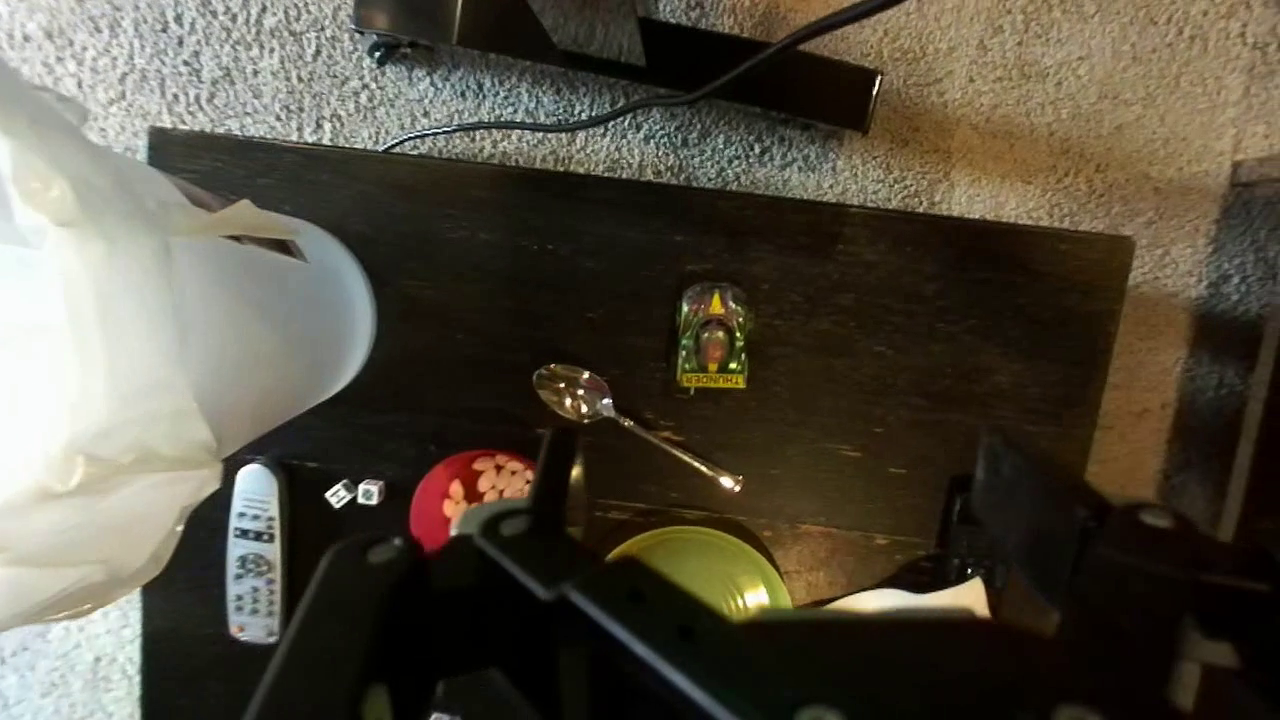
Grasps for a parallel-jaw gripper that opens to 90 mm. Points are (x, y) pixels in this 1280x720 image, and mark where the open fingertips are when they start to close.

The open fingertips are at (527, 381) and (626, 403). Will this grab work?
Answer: Yes

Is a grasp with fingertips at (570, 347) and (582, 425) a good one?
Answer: Yes

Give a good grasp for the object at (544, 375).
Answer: [[573, 422], [580, 352]]

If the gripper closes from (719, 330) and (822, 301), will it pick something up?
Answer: No

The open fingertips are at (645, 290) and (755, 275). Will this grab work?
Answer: No

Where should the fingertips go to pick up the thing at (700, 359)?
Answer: [[665, 331], [758, 334]]

